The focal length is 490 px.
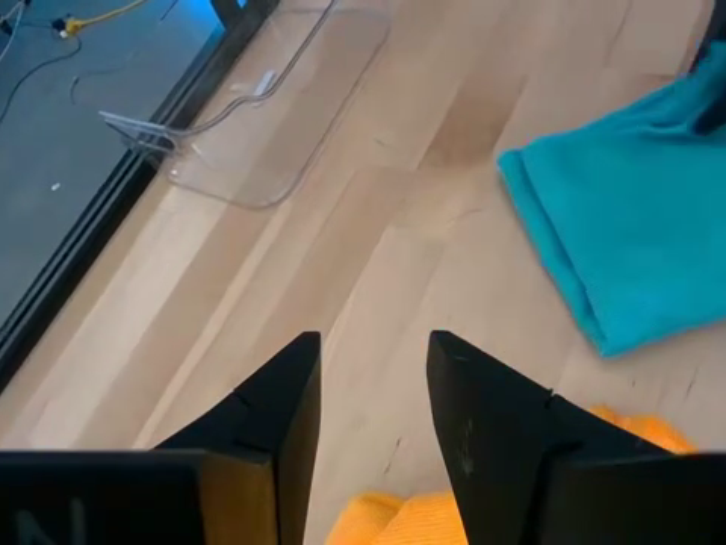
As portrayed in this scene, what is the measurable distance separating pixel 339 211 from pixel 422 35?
7.50 inches

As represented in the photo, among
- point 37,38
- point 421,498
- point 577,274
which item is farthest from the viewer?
point 37,38

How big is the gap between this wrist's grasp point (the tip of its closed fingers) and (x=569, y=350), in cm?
21.4

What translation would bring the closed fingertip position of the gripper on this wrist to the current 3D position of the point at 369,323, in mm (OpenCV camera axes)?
(2, 14, 217)

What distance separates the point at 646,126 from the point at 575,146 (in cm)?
4.1

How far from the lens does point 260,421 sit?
0.213 feet

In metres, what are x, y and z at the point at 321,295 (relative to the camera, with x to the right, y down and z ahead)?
(-0.030, 0.017, 0.346)

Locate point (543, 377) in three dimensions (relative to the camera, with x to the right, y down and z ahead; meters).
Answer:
(0.102, 0.060, 0.284)

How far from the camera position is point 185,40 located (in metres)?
0.49

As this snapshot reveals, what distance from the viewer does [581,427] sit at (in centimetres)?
6.6

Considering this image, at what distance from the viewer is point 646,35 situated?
0.38 metres

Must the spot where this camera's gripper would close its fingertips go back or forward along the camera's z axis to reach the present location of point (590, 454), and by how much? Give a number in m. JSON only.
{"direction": "back", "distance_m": 0.050}

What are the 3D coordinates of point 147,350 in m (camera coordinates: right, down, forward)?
(-0.166, 0.060, 0.364)

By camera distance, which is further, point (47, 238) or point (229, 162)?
point (47, 238)

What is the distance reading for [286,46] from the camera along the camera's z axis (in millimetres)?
487

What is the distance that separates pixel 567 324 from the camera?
29.5cm

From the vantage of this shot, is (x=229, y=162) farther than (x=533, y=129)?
Yes

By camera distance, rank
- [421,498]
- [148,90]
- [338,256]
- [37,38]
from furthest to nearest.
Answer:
[37,38], [148,90], [338,256], [421,498]

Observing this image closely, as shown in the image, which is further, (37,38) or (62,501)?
(37,38)

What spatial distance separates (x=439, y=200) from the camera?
357 mm

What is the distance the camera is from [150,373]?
1.161 feet

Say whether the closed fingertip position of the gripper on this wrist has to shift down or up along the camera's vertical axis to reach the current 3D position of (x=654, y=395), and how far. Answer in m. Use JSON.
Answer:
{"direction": "down", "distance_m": 0.045}

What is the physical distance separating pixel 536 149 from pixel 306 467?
0.992ft

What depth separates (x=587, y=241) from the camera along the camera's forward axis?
303 millimetres

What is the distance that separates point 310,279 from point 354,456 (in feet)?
0.42
